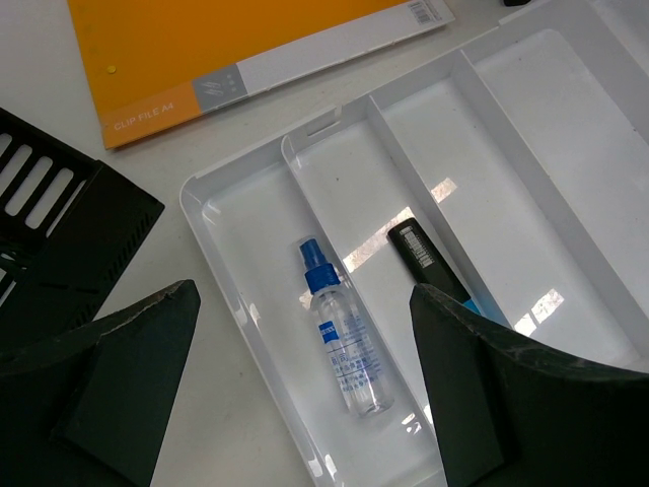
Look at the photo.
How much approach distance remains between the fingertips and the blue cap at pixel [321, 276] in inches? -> 3.3 inches more.
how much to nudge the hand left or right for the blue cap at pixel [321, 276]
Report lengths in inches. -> About 0.3 inches to the right, I think.
